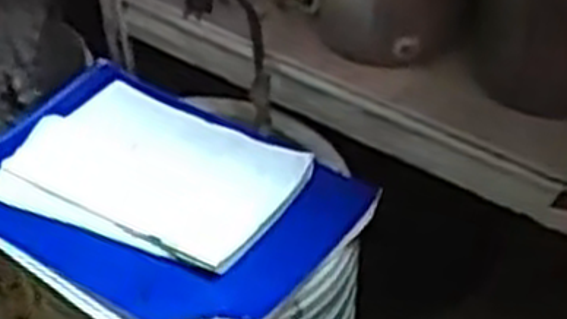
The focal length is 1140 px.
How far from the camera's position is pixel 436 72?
0.964m

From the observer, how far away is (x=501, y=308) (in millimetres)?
1093

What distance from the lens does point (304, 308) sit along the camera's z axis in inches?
35.18

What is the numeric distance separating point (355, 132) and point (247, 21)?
0.477 ft

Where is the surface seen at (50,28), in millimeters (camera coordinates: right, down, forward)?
(-226, -127, 1111)

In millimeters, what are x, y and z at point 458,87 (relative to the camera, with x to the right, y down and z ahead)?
(147, -61, 952)

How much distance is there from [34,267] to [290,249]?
192 millimetres

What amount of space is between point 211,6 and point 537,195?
1.200 ft

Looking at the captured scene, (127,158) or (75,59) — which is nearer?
(127,158)

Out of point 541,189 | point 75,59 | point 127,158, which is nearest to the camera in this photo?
point 541,189

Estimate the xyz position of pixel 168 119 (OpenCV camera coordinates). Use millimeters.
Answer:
(-101, -36, 1009)

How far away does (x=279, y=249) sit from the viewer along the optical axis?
0.876 m

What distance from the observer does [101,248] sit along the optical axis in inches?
34.54

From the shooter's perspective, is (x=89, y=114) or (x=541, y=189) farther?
(x=89, y=114)

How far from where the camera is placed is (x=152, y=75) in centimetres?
113.2

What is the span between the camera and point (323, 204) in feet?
3.011

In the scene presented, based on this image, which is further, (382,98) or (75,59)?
(75,59)

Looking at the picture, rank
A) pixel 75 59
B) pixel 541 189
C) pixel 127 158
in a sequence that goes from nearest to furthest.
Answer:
pixel 541 189
pixel 127 158
pixel 75 59

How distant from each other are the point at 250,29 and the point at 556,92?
11.05 inches

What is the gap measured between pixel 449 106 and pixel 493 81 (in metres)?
0.047

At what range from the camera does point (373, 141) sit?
97.5 cm

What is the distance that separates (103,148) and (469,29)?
0.323 meters

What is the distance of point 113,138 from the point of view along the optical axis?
3.216ft
